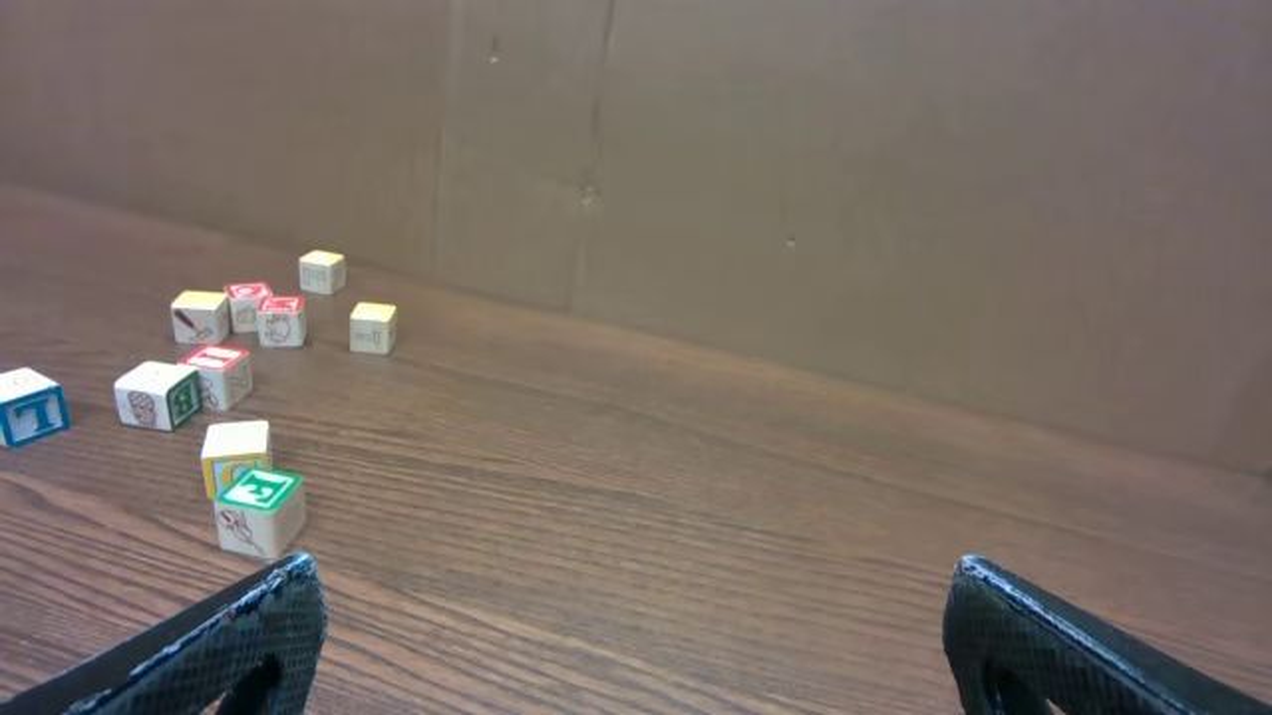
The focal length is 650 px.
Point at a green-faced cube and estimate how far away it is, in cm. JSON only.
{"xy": [259, 507], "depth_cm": 30.4}
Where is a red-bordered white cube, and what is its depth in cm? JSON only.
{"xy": [223, 364], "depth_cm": 40.6}
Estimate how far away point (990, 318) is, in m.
0.568
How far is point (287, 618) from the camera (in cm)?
8.6
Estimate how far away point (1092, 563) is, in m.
0.421
